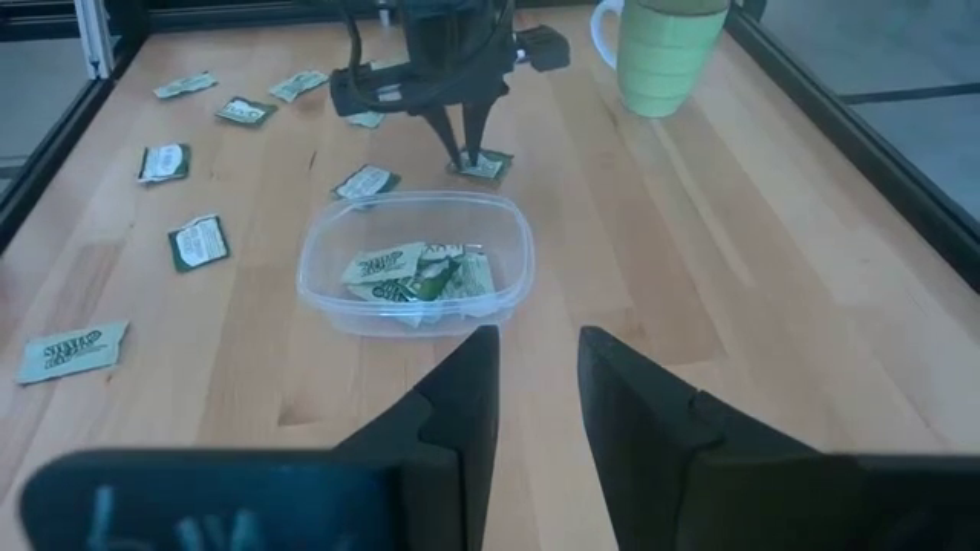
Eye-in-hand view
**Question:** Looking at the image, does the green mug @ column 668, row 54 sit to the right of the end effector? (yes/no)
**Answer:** Yes

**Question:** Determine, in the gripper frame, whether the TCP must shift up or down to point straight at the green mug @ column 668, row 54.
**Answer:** up

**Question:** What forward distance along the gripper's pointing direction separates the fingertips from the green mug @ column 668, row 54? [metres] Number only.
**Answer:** 0.371

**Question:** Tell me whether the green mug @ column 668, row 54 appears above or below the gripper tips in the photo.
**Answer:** Above

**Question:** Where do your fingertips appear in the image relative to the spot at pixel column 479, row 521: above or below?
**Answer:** Above

